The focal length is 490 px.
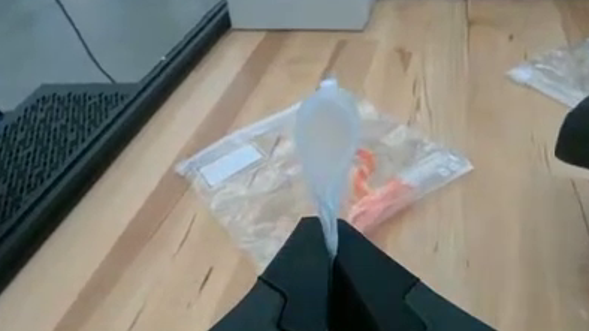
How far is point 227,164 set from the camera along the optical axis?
0.37 m

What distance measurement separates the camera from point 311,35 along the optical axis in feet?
1.73

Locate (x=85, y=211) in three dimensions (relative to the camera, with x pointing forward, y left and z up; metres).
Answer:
(0.351, 0.153, -0.034)

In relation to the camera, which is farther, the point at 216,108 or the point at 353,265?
the point at 216,108

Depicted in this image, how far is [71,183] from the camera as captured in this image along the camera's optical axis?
0.35 m

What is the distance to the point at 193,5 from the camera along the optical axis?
2.70 meters

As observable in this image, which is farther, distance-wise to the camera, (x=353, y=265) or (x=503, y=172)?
(x=503, y=172)

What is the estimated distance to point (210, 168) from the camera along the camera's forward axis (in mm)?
371

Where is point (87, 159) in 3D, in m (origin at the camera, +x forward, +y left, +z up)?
(0.372, 0.161, 0.005)

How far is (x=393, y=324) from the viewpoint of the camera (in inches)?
2.45

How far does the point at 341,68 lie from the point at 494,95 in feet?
0.46

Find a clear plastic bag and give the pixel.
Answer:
[265,196]

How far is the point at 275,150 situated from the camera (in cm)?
37.8

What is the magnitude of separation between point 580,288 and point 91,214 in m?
0.31

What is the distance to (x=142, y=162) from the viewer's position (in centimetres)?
38.8

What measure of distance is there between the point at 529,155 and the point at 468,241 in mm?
95

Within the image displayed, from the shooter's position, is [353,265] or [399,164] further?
[399,164]

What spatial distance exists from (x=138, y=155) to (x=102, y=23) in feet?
8.47
